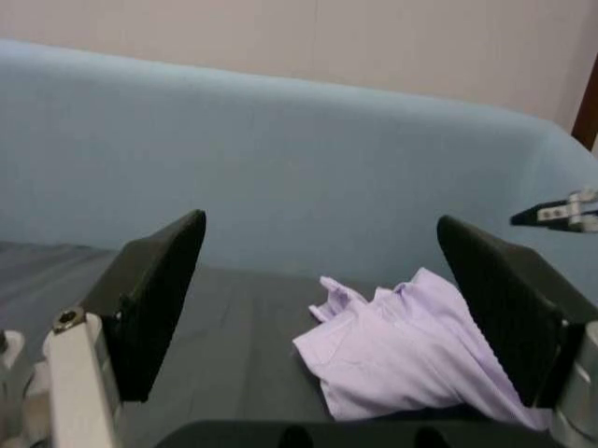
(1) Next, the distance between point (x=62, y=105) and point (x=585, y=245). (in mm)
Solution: 1172
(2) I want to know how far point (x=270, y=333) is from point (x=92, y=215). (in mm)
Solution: 530
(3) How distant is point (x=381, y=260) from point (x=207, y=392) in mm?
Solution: 511
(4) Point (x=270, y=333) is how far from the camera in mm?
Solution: 548
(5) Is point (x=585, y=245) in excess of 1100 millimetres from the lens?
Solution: no
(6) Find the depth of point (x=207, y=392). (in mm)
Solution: 434
